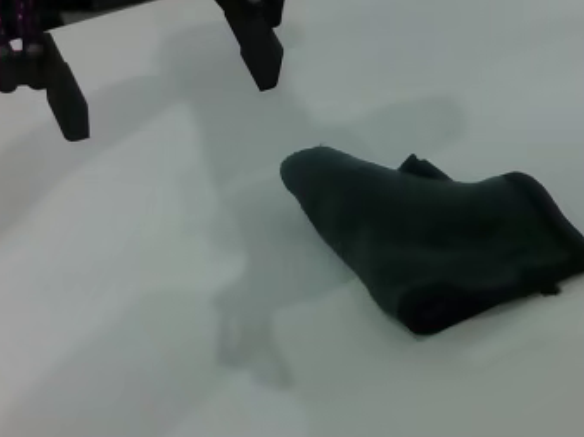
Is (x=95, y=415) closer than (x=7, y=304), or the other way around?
(x=95, y=415)

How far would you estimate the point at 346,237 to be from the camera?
0.459 metres

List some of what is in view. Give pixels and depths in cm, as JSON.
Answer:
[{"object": "rag", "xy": [448, 237], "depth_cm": 43.8}]

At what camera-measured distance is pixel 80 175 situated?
1.894 feet

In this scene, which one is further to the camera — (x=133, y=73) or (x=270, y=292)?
(x=133, y=73)

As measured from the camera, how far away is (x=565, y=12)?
61.0cm

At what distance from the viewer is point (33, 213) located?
55.6 centimetres

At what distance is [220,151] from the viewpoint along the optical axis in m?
0.568

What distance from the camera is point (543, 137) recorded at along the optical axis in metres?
0.516

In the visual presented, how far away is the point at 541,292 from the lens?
1.394 ft

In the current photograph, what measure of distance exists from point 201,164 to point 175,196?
27mm

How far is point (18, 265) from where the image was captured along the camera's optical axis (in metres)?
0.522

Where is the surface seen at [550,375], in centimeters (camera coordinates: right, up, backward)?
(9.8, -6.0, -39.1)

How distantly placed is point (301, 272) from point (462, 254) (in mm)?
78

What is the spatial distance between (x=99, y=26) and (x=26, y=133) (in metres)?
0.126

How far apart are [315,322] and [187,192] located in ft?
0.434

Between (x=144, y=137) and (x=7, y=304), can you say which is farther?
(x=144, y=137)

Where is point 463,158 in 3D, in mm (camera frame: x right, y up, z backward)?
(85, 30, -517)
